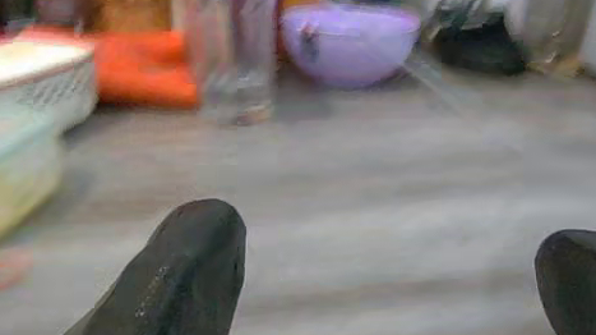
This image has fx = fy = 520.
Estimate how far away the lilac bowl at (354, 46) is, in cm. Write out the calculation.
Actual size ≈ 12.3 cm
Edges: (286, 46), (412, 46)
Apparent size = 412 - 286 = 126 px
Distance from the camera = focal length * actual size / apparent size = 520 * 12.3 / 126 = 50.8 cm
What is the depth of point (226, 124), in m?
0.415
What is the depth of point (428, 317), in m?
0.219
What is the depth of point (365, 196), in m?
0.316
